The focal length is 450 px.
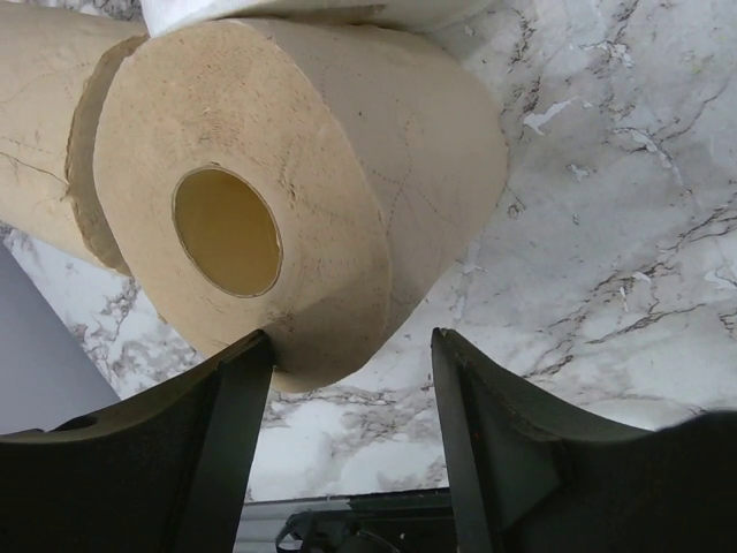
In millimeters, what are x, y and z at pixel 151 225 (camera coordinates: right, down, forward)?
(-72, -19, 145)

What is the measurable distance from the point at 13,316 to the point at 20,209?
0.362 meters

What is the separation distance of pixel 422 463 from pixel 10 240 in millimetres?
439

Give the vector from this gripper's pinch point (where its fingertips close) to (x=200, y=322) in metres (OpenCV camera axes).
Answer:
(-0.052, -0.005, 0.006)

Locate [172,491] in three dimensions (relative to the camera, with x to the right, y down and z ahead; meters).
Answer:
(-0.034, 0.035, 0.075)

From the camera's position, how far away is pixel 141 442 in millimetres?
65

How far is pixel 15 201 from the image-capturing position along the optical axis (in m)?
0.181

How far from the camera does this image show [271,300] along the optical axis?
13.3 centimetres

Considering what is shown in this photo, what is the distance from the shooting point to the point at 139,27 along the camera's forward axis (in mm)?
175

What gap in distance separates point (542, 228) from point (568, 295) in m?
0.033

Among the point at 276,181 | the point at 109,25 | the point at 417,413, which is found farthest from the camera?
the point at 417,413

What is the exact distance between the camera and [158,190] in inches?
5.36

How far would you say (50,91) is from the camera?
158 millimetres

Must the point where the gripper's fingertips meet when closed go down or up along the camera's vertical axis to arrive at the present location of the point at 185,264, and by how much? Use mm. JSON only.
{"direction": "up", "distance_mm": 24}

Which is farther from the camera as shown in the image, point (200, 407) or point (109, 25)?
point (109, 25)

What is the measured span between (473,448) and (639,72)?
0.144 metres

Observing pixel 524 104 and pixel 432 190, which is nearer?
pixel 432 190

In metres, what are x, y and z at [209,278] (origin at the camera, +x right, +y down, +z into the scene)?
(-0.052, -0.001, 0.144)

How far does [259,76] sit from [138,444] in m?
0.080

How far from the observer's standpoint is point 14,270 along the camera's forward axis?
472 millimetres

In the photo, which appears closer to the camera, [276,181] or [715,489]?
[715,489]

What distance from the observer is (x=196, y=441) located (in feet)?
0.280

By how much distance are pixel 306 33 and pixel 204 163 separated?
43 mm

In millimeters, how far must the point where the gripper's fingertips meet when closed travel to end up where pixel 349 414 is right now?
174

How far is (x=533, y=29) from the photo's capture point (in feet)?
0.540

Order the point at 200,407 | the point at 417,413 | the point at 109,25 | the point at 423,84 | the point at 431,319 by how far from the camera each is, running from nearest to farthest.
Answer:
the point at 200,407
the point at 423,84
the point at 109,25
the point at 431,319
the point at 417,413

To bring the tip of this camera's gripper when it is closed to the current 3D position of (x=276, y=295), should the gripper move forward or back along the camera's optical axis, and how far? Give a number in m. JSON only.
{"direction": "back", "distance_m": 0.018}
